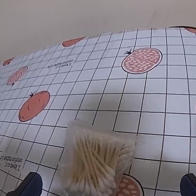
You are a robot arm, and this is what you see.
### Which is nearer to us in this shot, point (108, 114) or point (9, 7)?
point (108, 114)

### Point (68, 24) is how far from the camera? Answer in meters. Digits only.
0.453

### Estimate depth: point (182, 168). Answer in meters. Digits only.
0.132

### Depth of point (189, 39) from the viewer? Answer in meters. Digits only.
0.256

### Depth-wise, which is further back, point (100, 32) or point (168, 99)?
point (100, 32)

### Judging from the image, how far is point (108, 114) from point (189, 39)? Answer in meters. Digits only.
0.204

